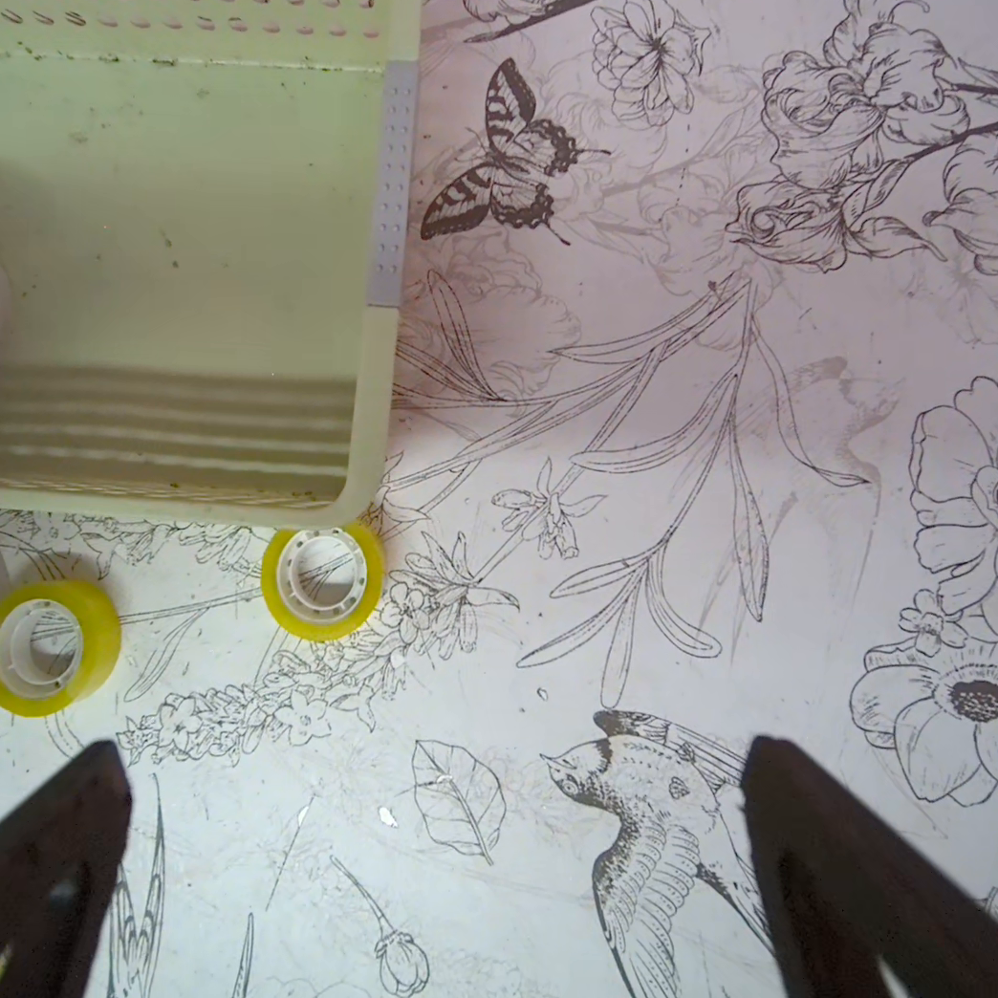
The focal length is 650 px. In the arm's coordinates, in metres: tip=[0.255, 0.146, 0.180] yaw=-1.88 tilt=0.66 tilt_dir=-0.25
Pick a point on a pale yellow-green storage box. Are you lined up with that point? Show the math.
Pale yellow-green storage box: at (155, 228)
Going straight down, the gripper lands at: (461, 635)
Error right in the image: about -0.139 m
Error up in the image: about 0.166 m
Image right, in the arm's axes = (cos(yaw), sin(yaw)) = (cos(-1.88), sin(-1.88)) = (-0.304, -0.953)
Image up, in the arm's axes = (-sin(yaw), cos(yaw)) = (0.953, -0.304)
Move = error right * image right + error up * image up = -0.139 * (-0.304, -0.953) + 0.166 * (0.953, -0.304) = (0.200, 0.082) m
Target = tip + move = (0.255, 0.146) + (0.200, 0.082) = (0.455, 0.228) m
Length of the move = sqrt(0.200^2 + 0.082^2) = 0.216 m
Lined up (within 0.02 m)? 0.216 >= 0.02, so no
